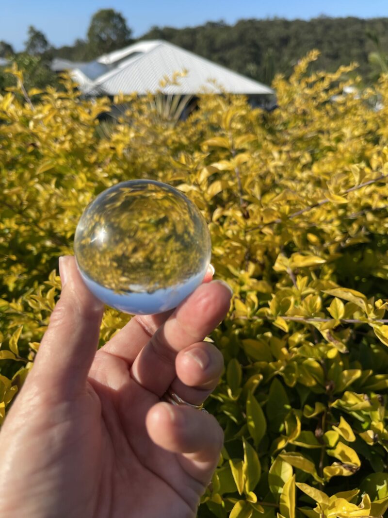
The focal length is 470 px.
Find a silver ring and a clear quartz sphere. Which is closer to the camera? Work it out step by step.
Silver ring: at (180, 401), depth ≈ 22.0 cm
Clear quartz sphere: at (142, 247), depth ≈ 17.1 cm
Compare the depths: 17.1 < 22.0
Answer: clear quartz sphere
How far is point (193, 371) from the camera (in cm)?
18.2
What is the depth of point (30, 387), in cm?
17.6
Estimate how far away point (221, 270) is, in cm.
29.5
